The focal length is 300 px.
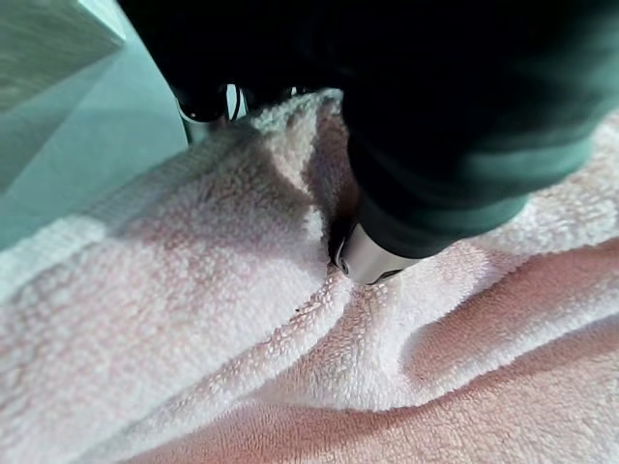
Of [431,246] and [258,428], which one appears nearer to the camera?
[431,246]

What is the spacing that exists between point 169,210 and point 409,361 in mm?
99

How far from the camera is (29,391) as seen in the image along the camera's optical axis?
90 millimetres

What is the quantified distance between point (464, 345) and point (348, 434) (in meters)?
0.05

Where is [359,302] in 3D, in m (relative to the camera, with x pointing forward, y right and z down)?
(0.102, 0.015, 0.018)

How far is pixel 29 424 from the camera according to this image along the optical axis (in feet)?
0.29

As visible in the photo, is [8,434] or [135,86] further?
[135,86]

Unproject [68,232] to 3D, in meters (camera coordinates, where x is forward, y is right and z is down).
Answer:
(0.095, -0.078, -0.006)

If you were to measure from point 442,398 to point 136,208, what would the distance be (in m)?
0.12

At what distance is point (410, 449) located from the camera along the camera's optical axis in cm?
10.8

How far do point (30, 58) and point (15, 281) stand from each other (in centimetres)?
11.0

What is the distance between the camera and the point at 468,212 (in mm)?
66

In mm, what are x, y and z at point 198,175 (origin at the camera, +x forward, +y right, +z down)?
(100, -39, -25)

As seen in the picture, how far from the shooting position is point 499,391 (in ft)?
0.35

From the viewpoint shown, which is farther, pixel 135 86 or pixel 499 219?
pixel 135 86

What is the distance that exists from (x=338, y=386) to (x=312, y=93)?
0.339 feet

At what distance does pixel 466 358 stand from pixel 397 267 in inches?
2.00

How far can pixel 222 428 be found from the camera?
0.372ft

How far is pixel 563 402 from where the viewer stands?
0.344 ft

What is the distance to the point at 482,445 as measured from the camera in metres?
0.10

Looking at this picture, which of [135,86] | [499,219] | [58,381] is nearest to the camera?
[499,219]

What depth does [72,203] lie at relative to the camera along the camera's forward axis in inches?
7.50

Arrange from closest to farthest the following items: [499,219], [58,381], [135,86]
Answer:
[499,219] → [58,381] → [135,86]
